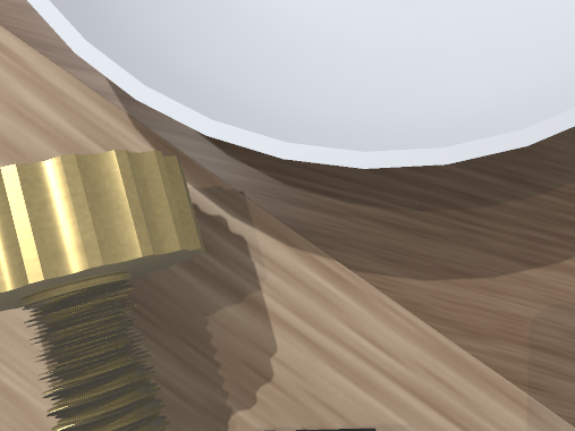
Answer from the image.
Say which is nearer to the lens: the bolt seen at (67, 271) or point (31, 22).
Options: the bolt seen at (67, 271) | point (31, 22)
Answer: the bolt seen at (67, 271)
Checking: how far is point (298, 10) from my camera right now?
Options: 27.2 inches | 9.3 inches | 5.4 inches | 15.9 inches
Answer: 5.4 inches
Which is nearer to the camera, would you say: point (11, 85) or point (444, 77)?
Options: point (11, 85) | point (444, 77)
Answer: point (444, 77)
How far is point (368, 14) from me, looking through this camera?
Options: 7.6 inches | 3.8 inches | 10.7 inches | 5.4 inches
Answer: 5.4 inches
